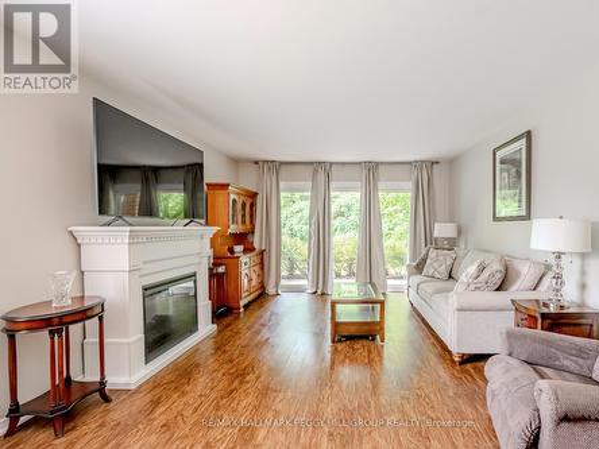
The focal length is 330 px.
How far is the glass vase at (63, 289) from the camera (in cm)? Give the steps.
Edges: (64, 270), (59, 307)
Physical size: about 23.8 cm
Size in pixels = sqrt((64 - 59)^2 + (307 - 270)^2) = 37 px
Distance = focal length * physical size / size in pixels = 330 * 23.8 / 37 = 212.3 cm
